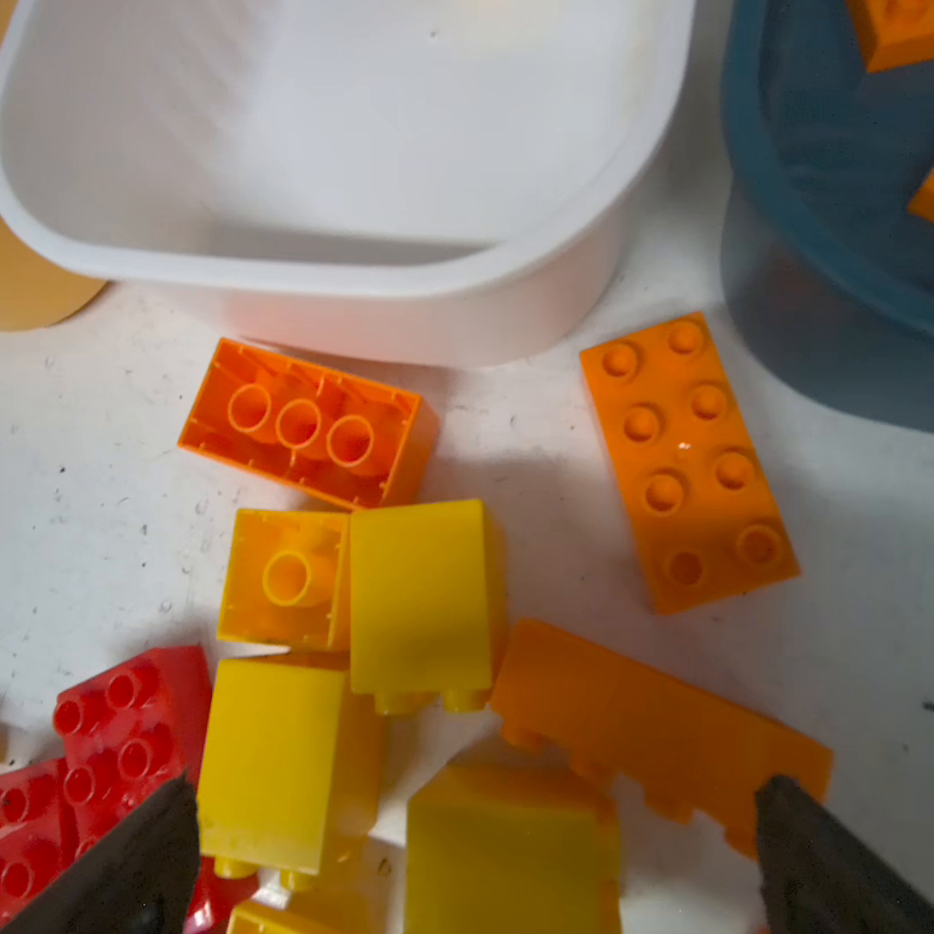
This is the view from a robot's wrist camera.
After going 0.01 m forward, am I still short of the blue tray located at (897,320)?
(A) Yes (B) No
Answer: (A)
If I want the fingers aimed exactly at the white tray located at (357,154), how do I shift them without going forward?
(A) 0.042 m to the right and 0.091 m down (B) 0.042 m to the left and 0.091 m up (C) 0.042 m to the left and 0.091 m down (D) 0.042 m to the right and 0.091 m up
Answer: (B)
Looking at the image, how far left or right of the fingertips is the blue tray located at (897,320)?
(A) 0.064 m to the right (B) 0.064 m to the left
Answer: (A)
